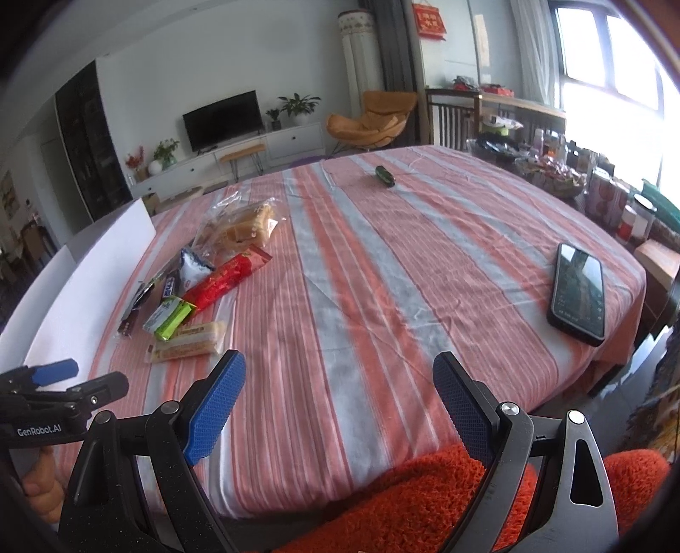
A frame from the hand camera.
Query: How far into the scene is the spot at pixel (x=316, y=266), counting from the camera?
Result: I'd estimate 0.306 m.
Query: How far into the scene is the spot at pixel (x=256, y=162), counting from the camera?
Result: I'd estimate 2.504 m.
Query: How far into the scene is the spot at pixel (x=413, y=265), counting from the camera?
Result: I'd estimate 0.282 m.
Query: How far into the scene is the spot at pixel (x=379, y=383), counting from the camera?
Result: I'd estimate 0.184 m.
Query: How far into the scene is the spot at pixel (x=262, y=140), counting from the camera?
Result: I'd estimate 2.407 m.
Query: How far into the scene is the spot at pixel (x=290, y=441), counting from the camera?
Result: I'd estimate 0.157 m.
